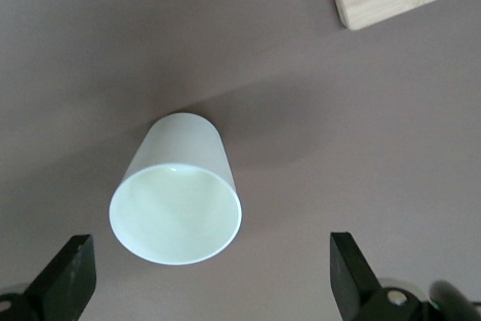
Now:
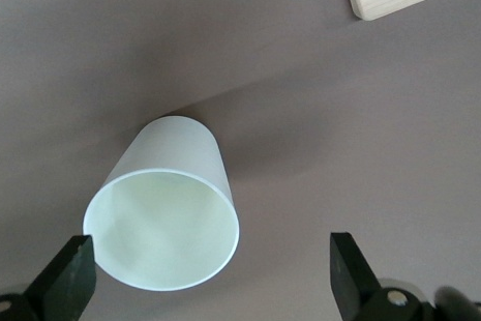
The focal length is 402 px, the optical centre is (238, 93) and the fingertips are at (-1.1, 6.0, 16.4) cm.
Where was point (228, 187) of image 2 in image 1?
[231, 177]
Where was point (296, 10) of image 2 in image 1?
[290, 20]
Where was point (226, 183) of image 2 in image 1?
[229, 173]
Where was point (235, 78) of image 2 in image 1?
[236, 78]
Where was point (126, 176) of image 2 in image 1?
[144, 171]
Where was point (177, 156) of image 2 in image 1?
[187, 152]
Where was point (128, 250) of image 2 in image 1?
[146, 232]
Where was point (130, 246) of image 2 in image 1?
[148, 229]
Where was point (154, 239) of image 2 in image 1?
[168, 223]
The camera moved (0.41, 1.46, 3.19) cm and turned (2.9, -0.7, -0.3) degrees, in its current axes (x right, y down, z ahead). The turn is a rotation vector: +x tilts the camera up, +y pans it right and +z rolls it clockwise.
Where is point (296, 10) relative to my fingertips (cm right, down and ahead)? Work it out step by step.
In image 1: (290, 20)
Lens distortion: small
Without the rotation = (290, 20) rotated by (-2.9, 0.7, 0.3) degrees = (295, 41)
Parallax in y = 41 - 10 = 31 px
Pixels from centre = 41 - 93 = -52 px
Depth = (focal length * move down - pixels from centre * move ahead) / parallax = (402 * 1.46 - (-52) * 3.19) / 31 = (586.92 - (-165.88)) / 31 = 752.8 / 31 = 24.3 cm
Right of the camera = (x - centre x) * depth / focal length = (296 - 238) * 24.3 / 402 = 3.5 cm
Down from the camera = (y - centre y) * depth / focal length = (10 - 93) * 24.3 / 402 = -5.0 cm
Offset = (right, down, depth) - fingertips = (3.5, -5.0, 24.3) - (-1.1, 6.0, 16.4) = (4.6, -11.0, 7.9) cm
Between the fingers? no
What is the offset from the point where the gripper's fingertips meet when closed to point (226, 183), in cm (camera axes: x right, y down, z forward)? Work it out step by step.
In image 1: (229, 173)
Lens distortion: small, but there's too little parallax to triangulate reliably
Depth ~ 21.3 cm
Right of the camera = (x - centre x) * depth / focal length = (226 - 238) * 21.3 / 402 = -0.6 cm
Down from the camera = (y - centre y) * depth / focal length = (183 - 93) * 21.3 / 402 = 4.8 cm
Offset = (right, down, depth) - fingertips = (-0.6, 4.8, 21.3) - (-1.1, 6.0, 16.4) = (0.5, -1.2, 4.9) cm
Between the fingers? no
